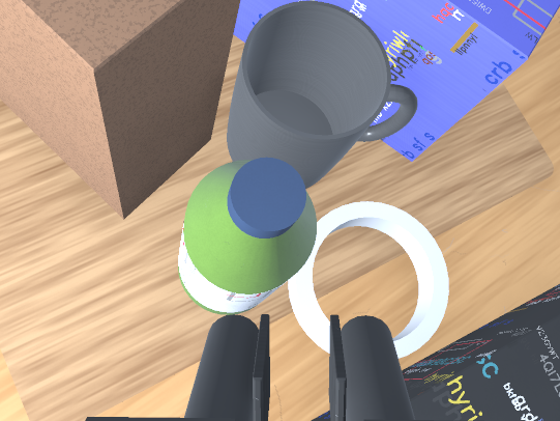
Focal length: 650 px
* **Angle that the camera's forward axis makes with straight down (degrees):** 18
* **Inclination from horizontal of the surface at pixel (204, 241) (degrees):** 61
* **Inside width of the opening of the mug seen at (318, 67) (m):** 0.074
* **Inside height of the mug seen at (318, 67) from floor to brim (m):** 0.101
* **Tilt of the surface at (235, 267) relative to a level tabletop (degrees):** 61
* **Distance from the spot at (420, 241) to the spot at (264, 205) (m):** 0.179
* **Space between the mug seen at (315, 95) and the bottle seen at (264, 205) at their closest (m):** 0.021
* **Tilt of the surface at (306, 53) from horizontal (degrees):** 89
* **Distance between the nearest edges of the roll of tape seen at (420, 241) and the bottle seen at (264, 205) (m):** 0.007
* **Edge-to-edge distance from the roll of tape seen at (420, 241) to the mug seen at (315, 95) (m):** 0.022
